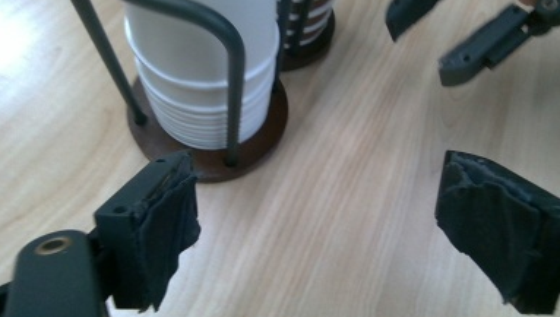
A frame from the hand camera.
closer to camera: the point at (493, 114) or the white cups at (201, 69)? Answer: The white cups at (201, 69), I think.
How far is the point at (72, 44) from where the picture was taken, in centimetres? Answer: Maybe 23.7 centimetres.
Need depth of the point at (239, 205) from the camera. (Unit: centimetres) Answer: I'd estimate 20.2 centimetres.
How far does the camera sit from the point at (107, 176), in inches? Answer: Its depth is about 7.8 inches.
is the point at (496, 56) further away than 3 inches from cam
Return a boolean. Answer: True
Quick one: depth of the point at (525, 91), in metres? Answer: 0.278 metres, roughly.
